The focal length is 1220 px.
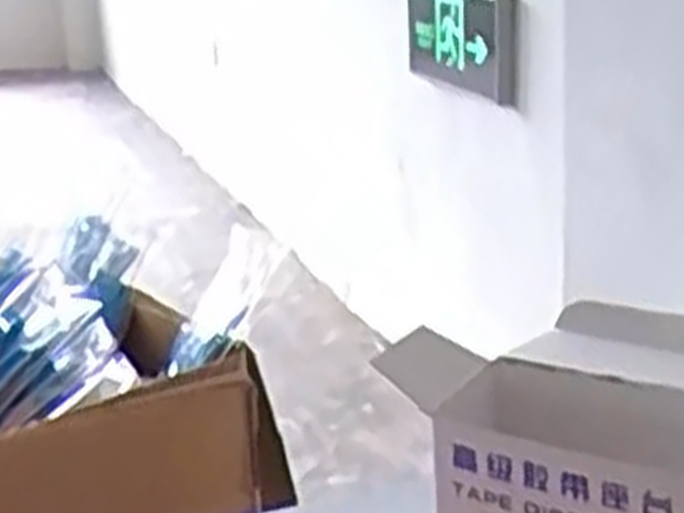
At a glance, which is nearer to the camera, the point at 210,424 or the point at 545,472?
the point at 545,472

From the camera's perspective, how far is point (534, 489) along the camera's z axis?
0.569 metres

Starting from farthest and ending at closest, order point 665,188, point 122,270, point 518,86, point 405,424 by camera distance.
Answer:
point 405,424 → point 518,86 → point 122,270 → point 665,188

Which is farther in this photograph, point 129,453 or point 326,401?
point 326,401

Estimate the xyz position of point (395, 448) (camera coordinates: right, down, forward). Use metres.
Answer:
(0.083, 0.293, 1.863)

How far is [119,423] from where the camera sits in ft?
3.593

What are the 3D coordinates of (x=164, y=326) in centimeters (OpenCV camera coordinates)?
(-18.8, 7.4, 131.4)

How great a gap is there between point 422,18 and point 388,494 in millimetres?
739

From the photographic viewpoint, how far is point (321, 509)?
5.768 feet

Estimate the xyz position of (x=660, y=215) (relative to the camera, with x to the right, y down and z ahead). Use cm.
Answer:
(32.6, -4.2, 122.6)

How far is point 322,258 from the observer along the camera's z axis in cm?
256.9

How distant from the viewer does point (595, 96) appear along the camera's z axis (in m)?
1.294

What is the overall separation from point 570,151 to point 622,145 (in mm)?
94

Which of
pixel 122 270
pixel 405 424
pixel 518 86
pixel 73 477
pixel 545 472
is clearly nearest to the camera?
pixel 545 472

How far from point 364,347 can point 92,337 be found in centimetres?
100.6

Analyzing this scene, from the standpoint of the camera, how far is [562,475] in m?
0.556

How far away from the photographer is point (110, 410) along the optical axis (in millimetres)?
1089

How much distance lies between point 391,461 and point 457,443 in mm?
1240

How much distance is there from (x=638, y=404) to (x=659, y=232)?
65.1 centimetres

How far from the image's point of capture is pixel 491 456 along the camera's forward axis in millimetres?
579

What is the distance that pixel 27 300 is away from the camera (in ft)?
4.480

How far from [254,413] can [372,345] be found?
43.74 inches

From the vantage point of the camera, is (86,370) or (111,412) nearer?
(111,412)
